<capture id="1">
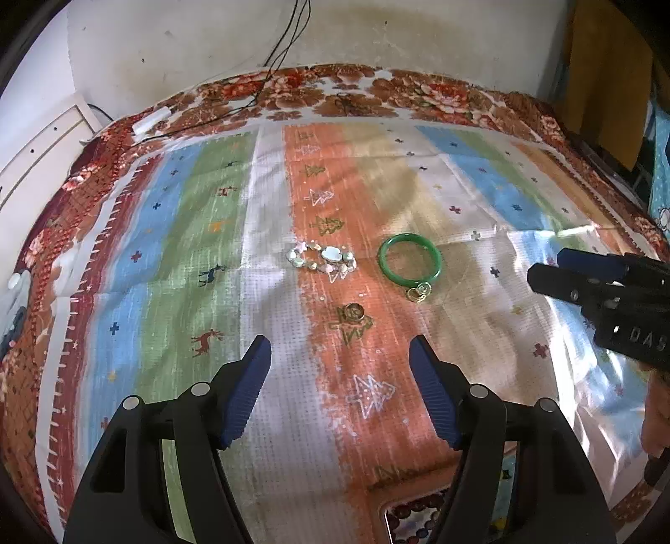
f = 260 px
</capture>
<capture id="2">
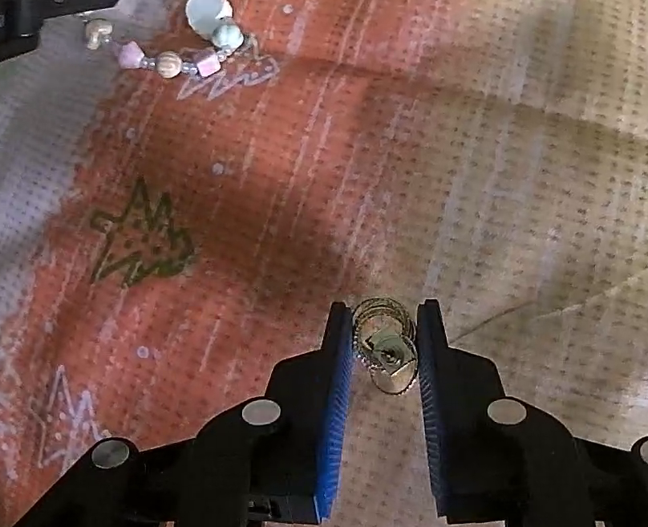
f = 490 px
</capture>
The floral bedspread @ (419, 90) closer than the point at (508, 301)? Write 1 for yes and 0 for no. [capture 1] 0
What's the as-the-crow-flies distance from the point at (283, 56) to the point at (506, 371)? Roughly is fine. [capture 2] 12 centimetres
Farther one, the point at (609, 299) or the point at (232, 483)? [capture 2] the point at (609, 299)
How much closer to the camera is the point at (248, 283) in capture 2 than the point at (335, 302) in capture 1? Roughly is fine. 11 centimetres
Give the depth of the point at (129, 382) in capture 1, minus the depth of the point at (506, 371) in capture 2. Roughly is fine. 6 centimetres
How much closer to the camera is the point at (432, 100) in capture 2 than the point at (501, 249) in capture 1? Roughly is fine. 15 centimetres
